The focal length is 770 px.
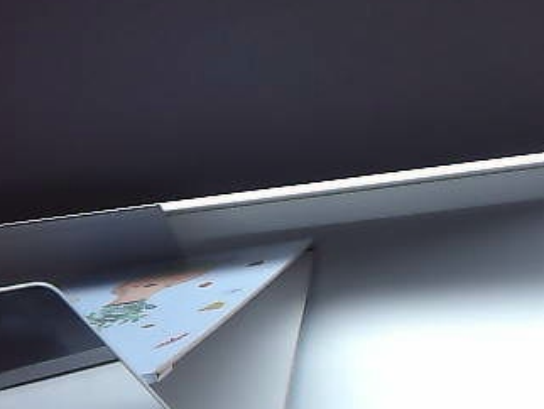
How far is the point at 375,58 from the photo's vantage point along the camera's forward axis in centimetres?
48.1

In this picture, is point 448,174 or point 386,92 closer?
point 386,92

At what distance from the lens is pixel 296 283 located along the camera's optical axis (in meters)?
0.56

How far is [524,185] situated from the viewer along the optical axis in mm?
543

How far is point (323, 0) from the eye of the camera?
458 mm

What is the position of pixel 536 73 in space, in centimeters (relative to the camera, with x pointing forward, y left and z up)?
(46.3, -16.4, 8.2)

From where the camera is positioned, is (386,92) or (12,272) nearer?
(386,92)

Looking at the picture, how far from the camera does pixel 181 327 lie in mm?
413

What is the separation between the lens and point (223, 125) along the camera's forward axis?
0.56 metres

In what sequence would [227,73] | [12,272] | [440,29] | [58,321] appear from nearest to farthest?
1. [58,321]
2. [440,29]
3. [227,73]
4. [12,272]

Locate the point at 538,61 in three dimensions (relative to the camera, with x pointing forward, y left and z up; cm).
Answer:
(45.6, -16.3, 8.8)

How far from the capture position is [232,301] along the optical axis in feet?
1.45

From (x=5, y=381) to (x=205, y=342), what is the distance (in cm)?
22.5

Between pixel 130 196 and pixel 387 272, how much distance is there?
231 millimetres

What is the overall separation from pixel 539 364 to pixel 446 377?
57 millimetres

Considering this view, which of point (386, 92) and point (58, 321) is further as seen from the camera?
point (386, 92)

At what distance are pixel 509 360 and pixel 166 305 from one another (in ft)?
0.69

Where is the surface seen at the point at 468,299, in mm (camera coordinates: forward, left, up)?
(494, -129, -63)

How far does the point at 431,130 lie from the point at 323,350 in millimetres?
167

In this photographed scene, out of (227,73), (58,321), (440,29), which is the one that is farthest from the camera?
(227,73)

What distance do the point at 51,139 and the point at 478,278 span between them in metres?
0.34

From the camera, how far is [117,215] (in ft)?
2.04

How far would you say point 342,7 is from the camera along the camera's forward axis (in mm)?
458
